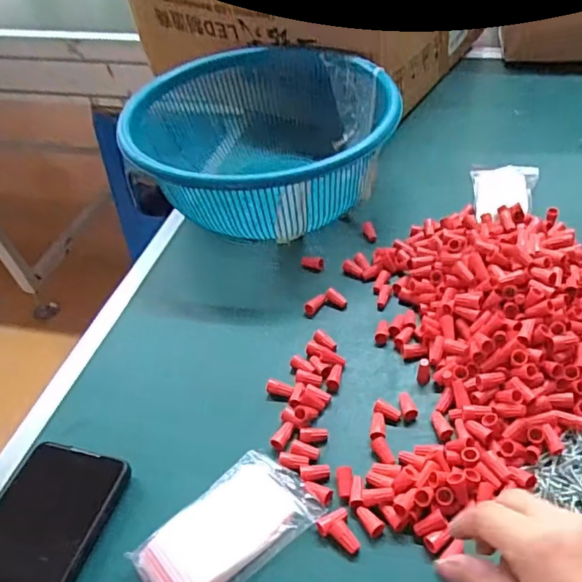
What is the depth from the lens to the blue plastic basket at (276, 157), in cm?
60.1
